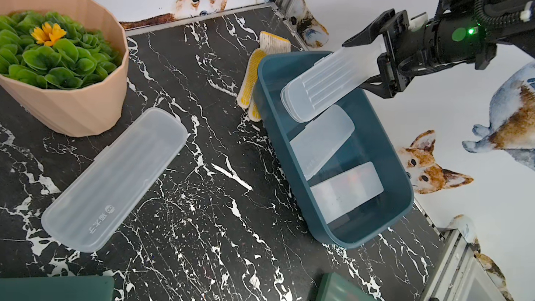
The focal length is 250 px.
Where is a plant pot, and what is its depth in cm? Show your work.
Location: (81, 112)
Edge pixels: (12, 96), (100, 6)
Span in pixels = √((100 - 12)² + (96 - 6)²) = 126 px
Actual span ≈ 13.8 cm
Depth = focal length · actual span / span in pixels = 250 · 13.8 / 126 = 27.4 cm
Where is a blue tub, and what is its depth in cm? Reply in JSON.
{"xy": [356, 227], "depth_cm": 46.4}
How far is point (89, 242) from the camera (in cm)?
29.8
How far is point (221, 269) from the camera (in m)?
0.368
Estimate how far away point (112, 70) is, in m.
0.297
